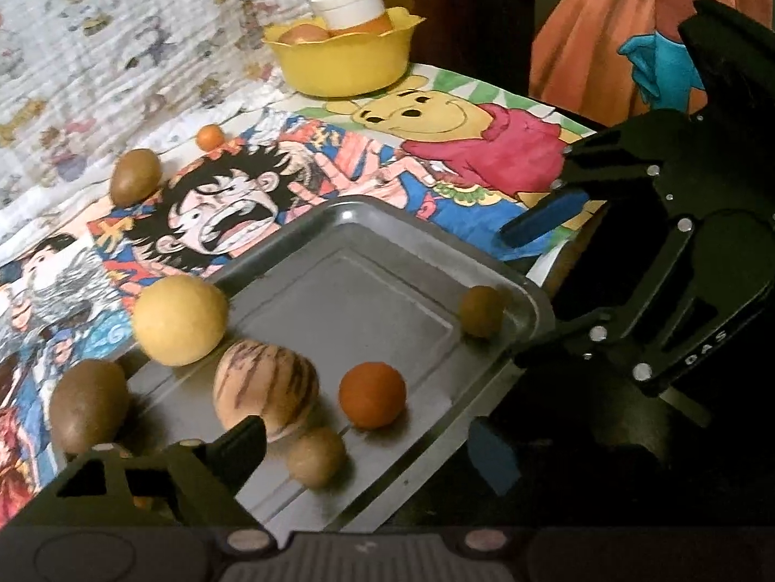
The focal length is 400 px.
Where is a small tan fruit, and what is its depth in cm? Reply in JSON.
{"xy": [318, 456], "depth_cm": 17.8}
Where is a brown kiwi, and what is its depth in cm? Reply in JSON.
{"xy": [87, 405], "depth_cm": 18.9}
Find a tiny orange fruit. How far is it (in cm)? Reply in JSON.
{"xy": [211, 137], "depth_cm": 41.3}
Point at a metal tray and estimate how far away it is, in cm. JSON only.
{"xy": [364, 285], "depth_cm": 27.3}
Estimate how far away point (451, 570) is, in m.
0.052
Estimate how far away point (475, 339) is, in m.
0.236
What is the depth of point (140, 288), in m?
0.298
